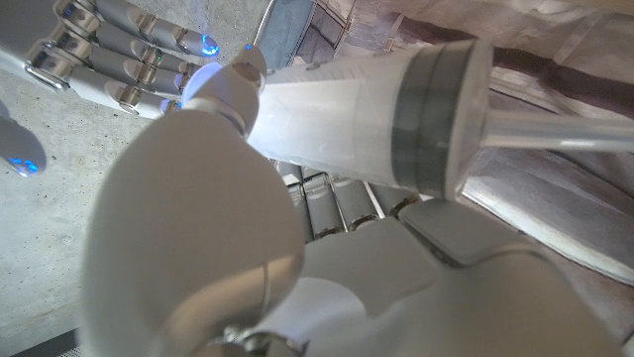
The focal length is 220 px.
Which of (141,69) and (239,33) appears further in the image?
(239,33)

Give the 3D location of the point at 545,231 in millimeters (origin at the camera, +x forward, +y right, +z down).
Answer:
(354, 372, 70)

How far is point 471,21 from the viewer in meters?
0.42

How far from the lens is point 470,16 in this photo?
418 mm

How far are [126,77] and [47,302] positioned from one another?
1.23 m

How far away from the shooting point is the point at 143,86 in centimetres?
18.3

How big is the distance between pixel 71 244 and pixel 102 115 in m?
0.48

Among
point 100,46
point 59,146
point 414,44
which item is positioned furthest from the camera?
point 59,146

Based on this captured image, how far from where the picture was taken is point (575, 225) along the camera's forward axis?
0.34 metres

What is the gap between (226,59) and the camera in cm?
79.4

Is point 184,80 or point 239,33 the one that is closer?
point 184,80

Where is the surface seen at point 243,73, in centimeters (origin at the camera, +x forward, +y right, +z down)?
(9.7, -3.0, -4.4)

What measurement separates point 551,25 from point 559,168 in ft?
0.71

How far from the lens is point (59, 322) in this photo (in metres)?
0.94

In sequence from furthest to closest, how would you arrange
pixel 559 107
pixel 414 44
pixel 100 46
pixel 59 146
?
pixel 59 146 → pixel 414 44 → pixel 559 107 → pixel 100 46

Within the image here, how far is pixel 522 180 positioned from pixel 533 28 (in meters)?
0.24

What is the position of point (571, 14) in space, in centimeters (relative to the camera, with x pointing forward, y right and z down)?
(35.2, 41.0, -24.6)

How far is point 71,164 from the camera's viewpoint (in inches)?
27.03

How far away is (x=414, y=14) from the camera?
0.47 meters

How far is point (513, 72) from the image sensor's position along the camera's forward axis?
378mm

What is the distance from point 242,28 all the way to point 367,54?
1.513 feet

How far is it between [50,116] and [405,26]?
36.64 inches

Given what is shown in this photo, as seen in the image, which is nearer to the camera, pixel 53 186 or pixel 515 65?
pixel 515 65
